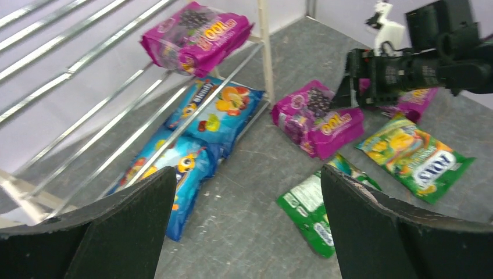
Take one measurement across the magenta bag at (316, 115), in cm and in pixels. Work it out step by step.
Actual size ≈ 15.5 cm
Edges: (293, 92), (345, 144)
Size in pixels = sqrt((345 - 293)^2 + (144 - 92)^2) = 74 px
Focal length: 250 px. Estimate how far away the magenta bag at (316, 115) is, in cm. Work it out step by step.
Depth = focal length * actual size / size in pixels = 250 * 15.5 / 74 = 52.4 cm
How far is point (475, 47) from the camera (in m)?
0.295
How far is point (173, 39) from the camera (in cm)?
41.2
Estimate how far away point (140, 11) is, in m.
0.584
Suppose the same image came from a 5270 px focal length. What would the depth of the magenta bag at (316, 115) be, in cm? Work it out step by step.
Depth = focal length * actual size / size in pixels = 5270 * 15.5 / 74 = 1103.9 cm
